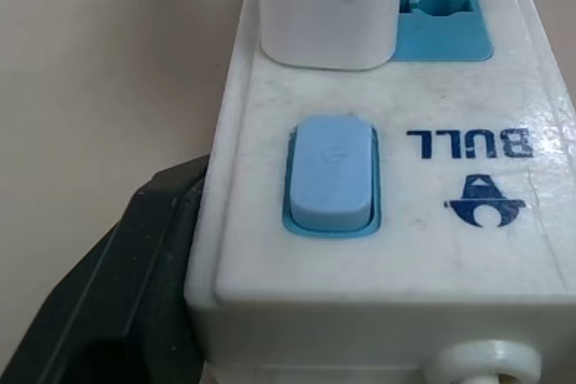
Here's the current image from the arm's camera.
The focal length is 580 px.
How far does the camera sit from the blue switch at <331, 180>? 3.1 inches.
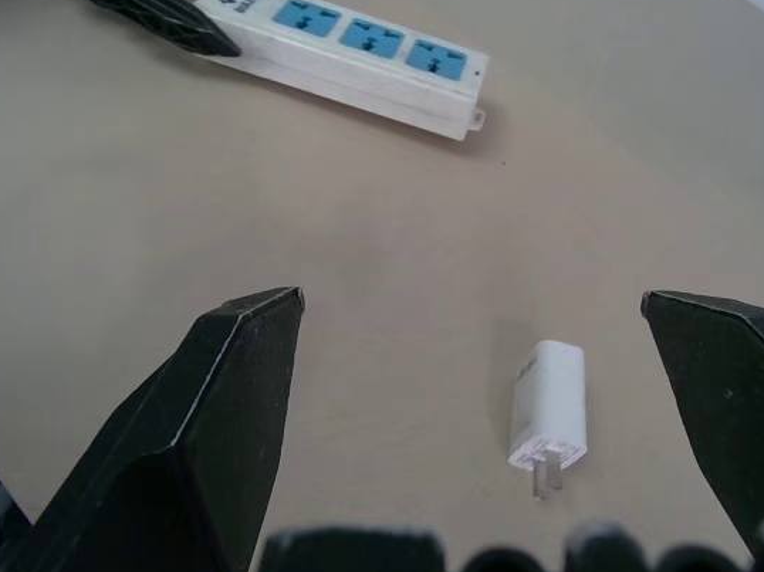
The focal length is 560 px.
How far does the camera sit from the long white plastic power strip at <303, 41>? 13.0 inches.
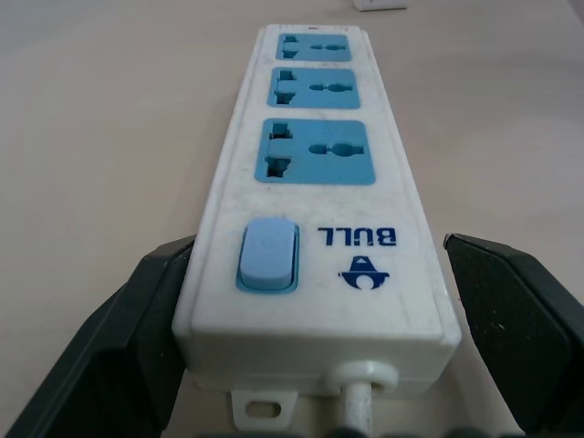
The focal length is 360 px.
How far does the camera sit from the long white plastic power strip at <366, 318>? 2.7 inches.
